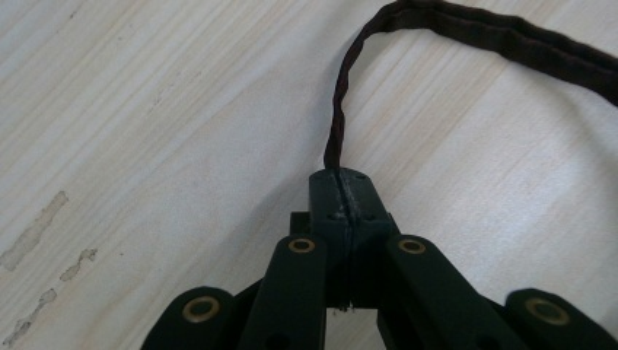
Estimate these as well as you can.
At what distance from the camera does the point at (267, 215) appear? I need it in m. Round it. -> 0.12m.
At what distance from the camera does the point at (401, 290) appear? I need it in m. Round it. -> 0.07m.
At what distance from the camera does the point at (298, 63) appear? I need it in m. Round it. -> 0.12m.
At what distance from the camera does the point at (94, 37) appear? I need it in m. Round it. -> 0.13m.
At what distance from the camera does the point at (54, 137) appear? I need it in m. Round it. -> 0.13m.
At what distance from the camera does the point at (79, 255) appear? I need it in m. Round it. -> 0.13m.
